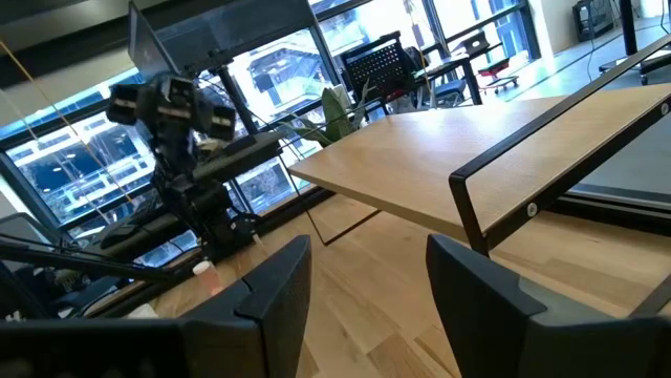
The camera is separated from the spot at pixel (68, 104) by 2.507 m.
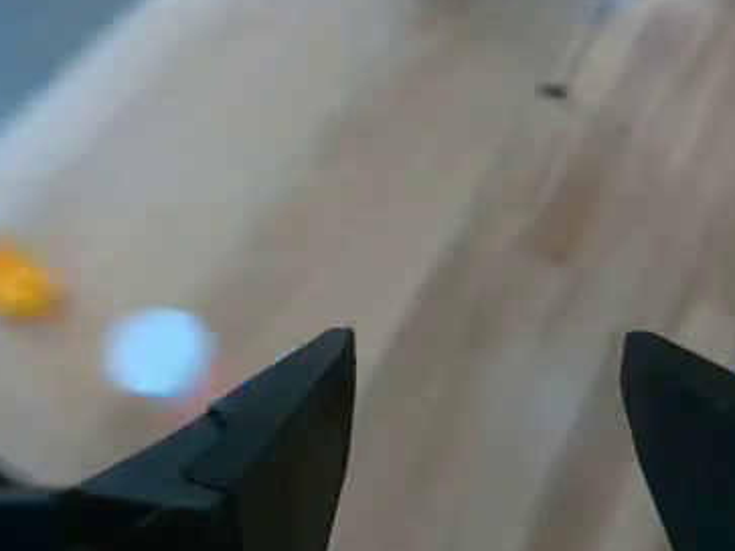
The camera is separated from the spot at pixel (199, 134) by 0.302 m.
